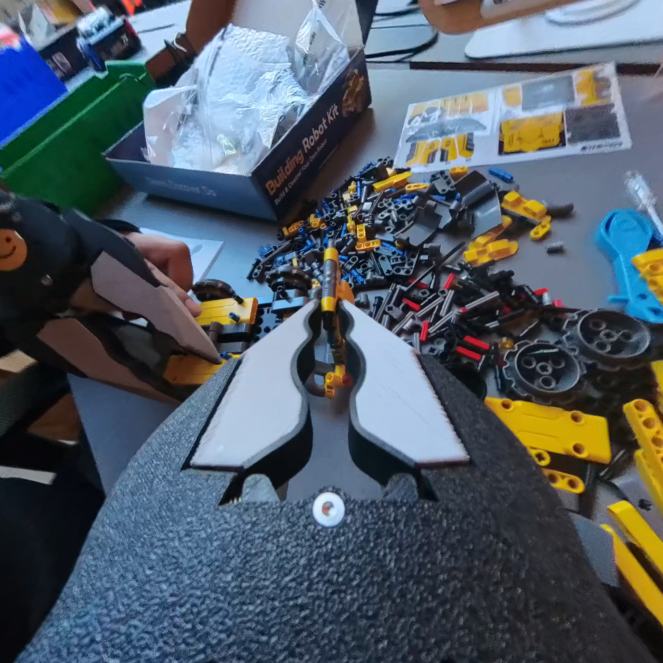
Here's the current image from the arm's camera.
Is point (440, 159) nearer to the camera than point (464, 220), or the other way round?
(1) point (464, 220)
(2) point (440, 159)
(1)
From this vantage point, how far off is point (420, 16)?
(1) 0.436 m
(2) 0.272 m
(1)
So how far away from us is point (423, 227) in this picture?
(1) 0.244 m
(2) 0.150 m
(1)
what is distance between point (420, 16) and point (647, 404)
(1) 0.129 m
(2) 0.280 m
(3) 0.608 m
(3)
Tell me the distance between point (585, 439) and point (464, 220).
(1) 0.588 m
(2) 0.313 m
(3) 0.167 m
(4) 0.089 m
(3)
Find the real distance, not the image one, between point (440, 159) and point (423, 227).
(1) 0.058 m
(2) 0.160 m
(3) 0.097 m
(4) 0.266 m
(3)
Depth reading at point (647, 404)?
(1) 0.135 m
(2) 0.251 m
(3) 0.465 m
(1)
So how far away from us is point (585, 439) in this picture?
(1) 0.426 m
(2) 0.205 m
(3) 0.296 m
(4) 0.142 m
(4)
